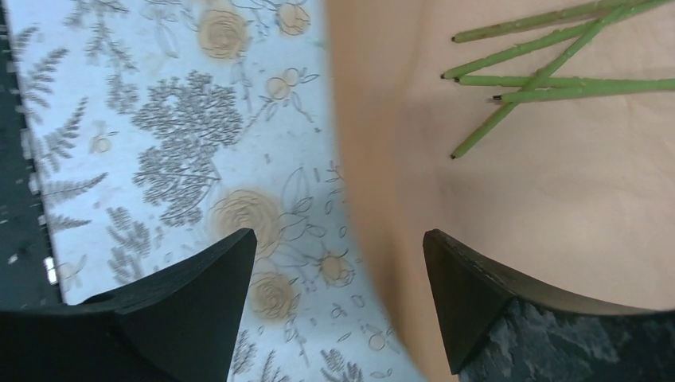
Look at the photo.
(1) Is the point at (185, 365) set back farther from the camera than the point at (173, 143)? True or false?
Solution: False.
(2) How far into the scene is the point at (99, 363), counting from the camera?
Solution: 2 inches from the camera.
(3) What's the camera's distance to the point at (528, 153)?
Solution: About 7 inches.
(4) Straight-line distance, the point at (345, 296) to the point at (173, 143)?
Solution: That's roughly 5 inches.
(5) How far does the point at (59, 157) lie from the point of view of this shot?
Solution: Estimated at 7 inches.
